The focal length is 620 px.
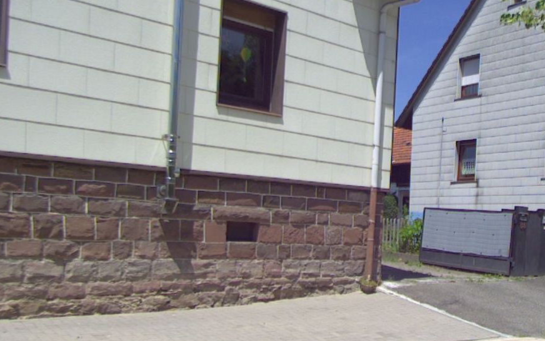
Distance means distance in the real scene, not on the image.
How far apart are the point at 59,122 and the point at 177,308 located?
8.55 ft

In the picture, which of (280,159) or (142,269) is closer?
(142,269)

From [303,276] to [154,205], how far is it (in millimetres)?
2498

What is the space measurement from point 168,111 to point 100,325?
2.75 m

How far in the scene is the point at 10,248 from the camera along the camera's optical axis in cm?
729

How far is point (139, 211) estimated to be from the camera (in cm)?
807

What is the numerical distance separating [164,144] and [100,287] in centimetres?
187

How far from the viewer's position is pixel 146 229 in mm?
8101

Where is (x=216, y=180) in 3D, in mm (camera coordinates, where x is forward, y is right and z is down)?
(8651, -738, 143)

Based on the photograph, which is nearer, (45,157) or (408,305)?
(45,157)

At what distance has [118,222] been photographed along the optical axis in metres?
7.96

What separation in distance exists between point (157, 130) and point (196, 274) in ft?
6.16

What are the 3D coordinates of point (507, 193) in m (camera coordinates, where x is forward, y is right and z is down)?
(18.98, 7.45, 0.64)

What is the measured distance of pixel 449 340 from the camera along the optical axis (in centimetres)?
723

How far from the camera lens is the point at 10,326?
22.5 ft

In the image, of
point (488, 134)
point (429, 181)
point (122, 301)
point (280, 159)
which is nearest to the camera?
point (122, 301)

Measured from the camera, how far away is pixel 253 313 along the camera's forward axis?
26.5 feet

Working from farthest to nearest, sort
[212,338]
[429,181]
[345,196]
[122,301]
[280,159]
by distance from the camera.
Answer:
[429,181] > [345,196] > [280,159] > [122,301] > [212,338]

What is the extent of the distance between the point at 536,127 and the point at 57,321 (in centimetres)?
1556

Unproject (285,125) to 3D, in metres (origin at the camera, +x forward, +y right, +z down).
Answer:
(9.20, 0.21, -0.62)

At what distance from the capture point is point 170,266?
822cm

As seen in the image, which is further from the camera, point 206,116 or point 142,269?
point 206,116

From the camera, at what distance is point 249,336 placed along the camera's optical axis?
6.93 meters
